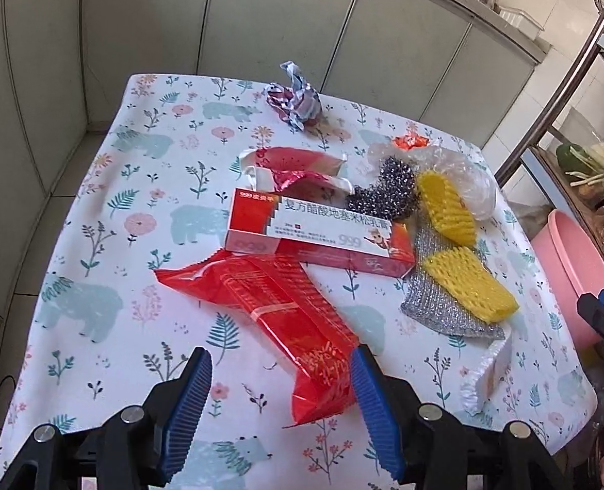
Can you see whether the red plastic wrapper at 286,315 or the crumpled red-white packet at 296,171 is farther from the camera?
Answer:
crumpled red-white packet
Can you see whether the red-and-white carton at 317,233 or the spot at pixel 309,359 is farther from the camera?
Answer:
red-and-white carton at 317,233
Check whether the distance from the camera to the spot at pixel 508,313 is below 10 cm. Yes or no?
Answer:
No.
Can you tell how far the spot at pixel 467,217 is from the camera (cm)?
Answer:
26.3
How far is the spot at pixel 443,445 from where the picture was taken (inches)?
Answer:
2.3
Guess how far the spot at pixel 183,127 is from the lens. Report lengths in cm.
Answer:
28.4
